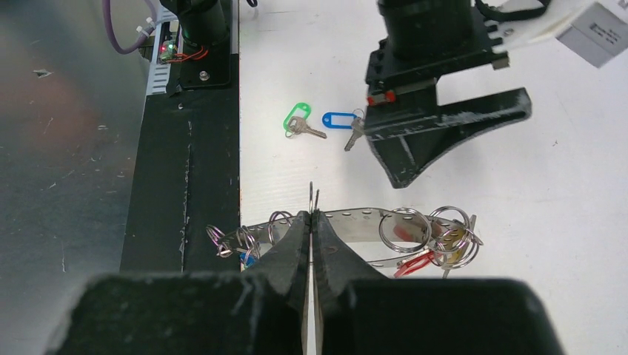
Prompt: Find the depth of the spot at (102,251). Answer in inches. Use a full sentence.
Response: The depth of the spot at (102,251) is 14 inches.

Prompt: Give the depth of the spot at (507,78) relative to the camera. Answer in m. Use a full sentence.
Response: The estimated depth of the spot at (507,78) from the camera is 0.46 meters.

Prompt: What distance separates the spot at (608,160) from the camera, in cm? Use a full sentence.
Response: The distance between the lens and the spot at (608,160) is 40 centimeters.

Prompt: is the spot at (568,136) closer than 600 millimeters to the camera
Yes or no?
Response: yes

